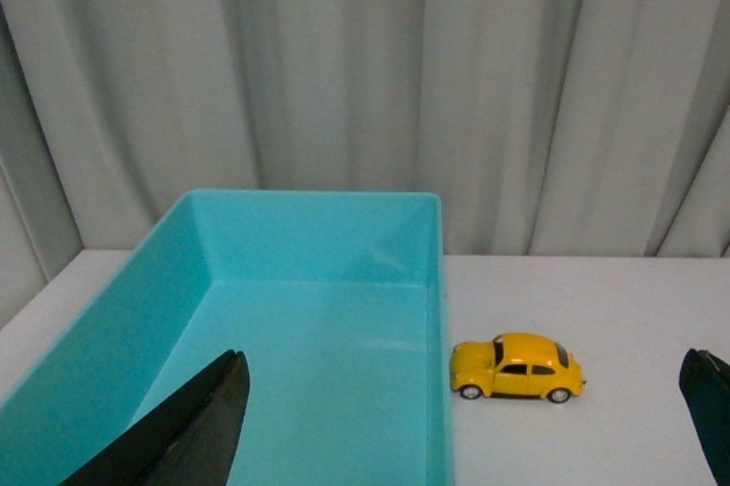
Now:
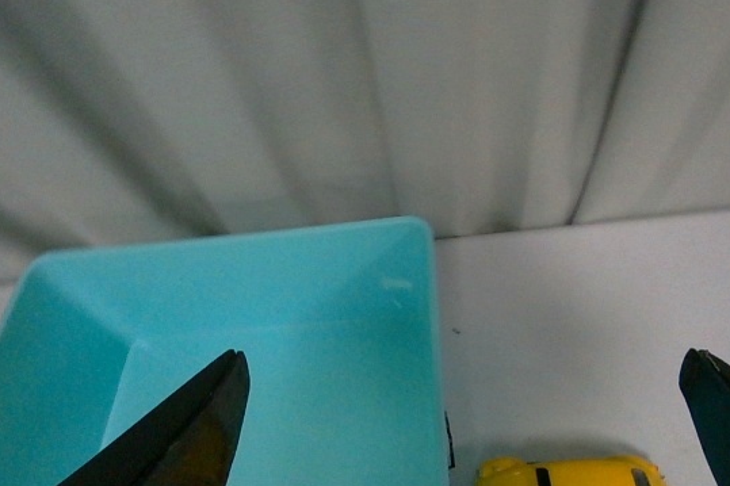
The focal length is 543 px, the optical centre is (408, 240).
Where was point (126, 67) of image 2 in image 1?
[287, 84]
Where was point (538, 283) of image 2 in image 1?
[500, 282]
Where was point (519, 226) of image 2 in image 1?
[491, 251]
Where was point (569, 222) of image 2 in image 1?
[525, 253]
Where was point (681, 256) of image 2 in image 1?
[597, 277]
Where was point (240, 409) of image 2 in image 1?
on the gripper
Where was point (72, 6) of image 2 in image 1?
[275, 46]
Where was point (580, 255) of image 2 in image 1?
[529, 271]
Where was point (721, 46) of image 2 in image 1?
[599, 117]
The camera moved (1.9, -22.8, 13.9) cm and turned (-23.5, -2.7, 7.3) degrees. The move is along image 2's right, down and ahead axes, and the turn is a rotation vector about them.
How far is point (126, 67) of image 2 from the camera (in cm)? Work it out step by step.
In image 1: (287, 84)
Lens distortion: small
Corrected for the turn = (287, 84) rotated by (23.5, 2.7, -7.3) degrees = (249, -182)
Shift in y = -182 - 67 = -249 px
Pixels from centre = -182 - 240 = -422 px
Depth = (focal length * move down - pixels from centre * move ahead) / shift = (543 * (-22.8) - (-422) * 13.9) / (-249) = (-12380.4 - (-5865.8)) / (-249) = -6514.6 / (-249) = 26.2 cm
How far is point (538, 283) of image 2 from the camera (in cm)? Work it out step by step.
In image 1: (500, 282)
Lens distortion: small
Corrected for the turn = (500, 282) rotated by (23.5, 2.7, -7.3) degrees = (523, 37)
Shift in y = 37 - 283 = -246 px
Pixels from centre = 37 - 240 = -203 px
Depth = (focal length * move down - pixels from centre * move ahead) / shift = (543 * (-22.8) - (-203) * 13.9) / (-246) = (-12380.4 - (-2821.7)) / (-246) = -9558.7 / (-246) = 38.9 cm
